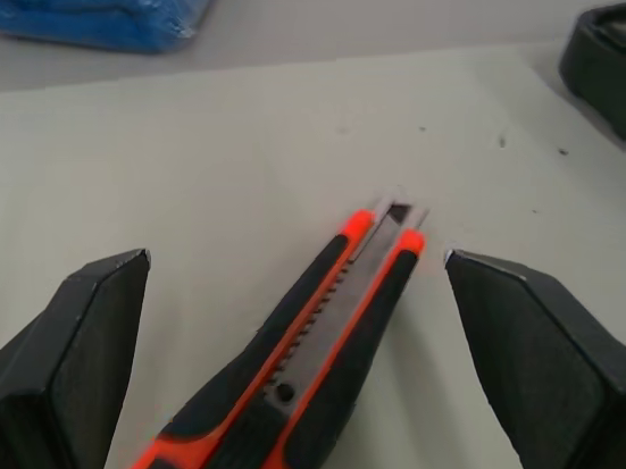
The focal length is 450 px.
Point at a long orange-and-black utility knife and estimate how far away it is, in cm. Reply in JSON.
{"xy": [259, 428], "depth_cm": 11.0}
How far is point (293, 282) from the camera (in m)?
0.151
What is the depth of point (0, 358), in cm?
6.2
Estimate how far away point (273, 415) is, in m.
0.113
